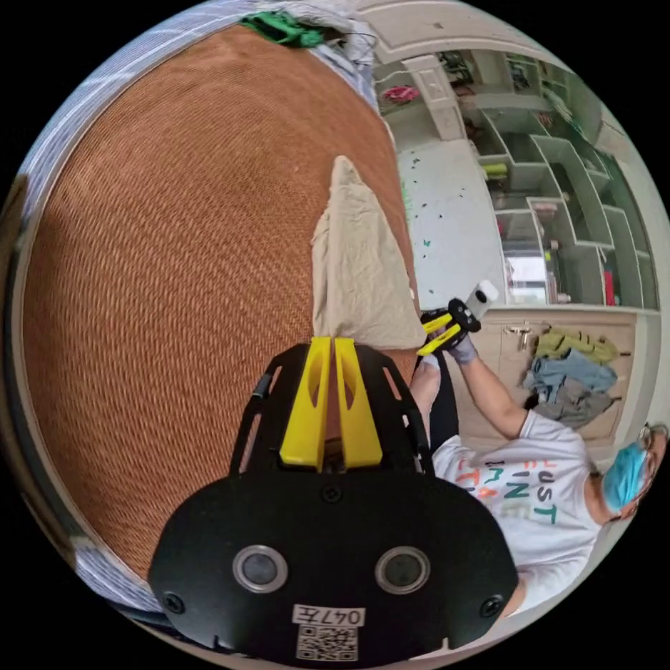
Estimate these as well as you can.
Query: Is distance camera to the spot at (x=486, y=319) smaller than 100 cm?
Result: No
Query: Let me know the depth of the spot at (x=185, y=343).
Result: 20.7 cm or so.
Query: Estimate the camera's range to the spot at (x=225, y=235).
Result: Looks like 24.2 cm.
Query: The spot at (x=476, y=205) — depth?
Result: Around 200.5 cm.
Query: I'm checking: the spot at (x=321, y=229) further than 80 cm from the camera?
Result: No
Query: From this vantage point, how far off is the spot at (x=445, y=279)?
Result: Looks like 241.8 cm.
